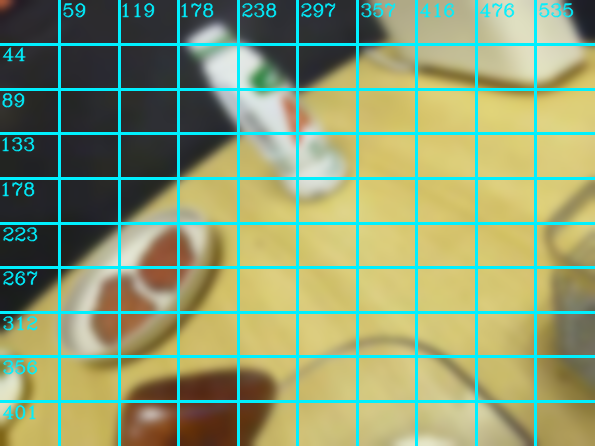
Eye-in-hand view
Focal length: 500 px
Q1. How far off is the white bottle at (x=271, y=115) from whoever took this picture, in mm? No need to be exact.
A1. 390

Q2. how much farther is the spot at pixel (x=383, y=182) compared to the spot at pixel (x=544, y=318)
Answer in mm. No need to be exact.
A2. 173

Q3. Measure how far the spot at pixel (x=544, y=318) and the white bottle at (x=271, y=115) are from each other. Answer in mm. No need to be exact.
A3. 260

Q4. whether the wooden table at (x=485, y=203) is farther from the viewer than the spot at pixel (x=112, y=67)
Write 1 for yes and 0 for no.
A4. 0

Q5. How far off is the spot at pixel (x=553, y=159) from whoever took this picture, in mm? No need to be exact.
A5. 347

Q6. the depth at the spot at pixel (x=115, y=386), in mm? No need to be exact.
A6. 380

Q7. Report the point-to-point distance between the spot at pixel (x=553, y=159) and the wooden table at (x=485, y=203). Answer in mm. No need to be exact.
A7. 79

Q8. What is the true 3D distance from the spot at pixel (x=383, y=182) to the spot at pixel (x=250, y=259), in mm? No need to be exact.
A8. 143

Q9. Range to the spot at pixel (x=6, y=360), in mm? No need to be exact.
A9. 493

